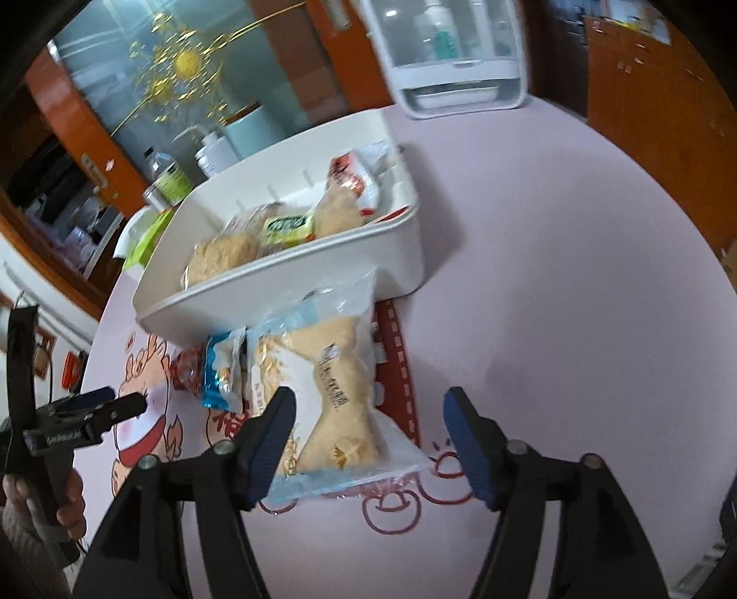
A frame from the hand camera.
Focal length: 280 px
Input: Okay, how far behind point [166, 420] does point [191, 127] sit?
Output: Approximately 14 centimetres.
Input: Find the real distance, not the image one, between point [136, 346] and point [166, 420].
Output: Approximately 19 centimetres.
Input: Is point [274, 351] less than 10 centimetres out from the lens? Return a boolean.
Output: False
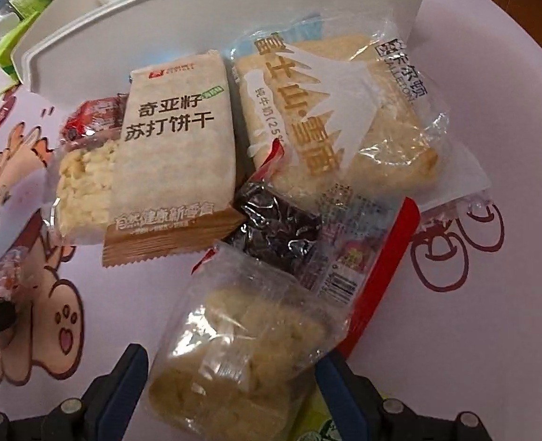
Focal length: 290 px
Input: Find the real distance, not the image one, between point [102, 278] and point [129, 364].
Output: Approximately 9 centimetres.
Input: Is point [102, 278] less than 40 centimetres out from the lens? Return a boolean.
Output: True
